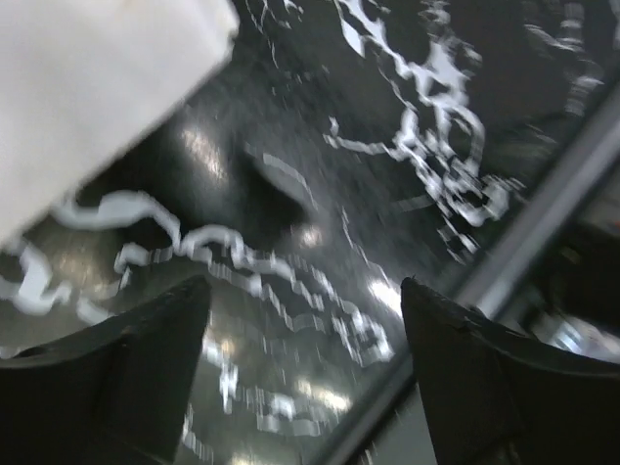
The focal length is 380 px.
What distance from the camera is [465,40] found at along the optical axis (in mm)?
199

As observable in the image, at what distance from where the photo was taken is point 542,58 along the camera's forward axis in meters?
0.221

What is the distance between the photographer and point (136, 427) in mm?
89

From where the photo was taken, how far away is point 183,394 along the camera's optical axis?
0.400 feet

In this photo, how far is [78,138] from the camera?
14.5 centimetres

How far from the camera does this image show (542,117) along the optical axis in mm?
234

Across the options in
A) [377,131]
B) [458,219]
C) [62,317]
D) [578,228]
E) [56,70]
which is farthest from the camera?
[578,228]

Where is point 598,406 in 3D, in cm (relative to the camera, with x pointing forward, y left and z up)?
(5.0, -3.8, -2.3)

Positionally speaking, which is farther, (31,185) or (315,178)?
(315,178)

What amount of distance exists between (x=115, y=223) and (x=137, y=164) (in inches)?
1.04

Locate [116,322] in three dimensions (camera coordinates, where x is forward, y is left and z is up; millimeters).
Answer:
(94, 48, -22)

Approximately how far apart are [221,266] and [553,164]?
22.3 cm

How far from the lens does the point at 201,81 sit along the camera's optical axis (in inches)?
6.20

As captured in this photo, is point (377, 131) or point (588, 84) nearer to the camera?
point (377, 131)

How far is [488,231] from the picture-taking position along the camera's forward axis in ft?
0.796

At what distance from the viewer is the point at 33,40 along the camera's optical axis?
0.132m

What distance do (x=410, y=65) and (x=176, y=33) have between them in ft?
0.364

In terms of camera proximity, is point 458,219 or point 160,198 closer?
point 160,198

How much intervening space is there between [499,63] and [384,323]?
6.38 inches

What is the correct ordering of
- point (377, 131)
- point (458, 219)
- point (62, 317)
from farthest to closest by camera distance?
point (458, 219) > point (377, 131) > point (62, 317)

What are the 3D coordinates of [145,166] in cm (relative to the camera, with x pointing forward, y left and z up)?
(15.8, 6.9, 2.7)

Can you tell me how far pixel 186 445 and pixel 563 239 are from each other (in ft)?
0.890

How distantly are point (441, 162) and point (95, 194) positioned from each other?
0.174 meters
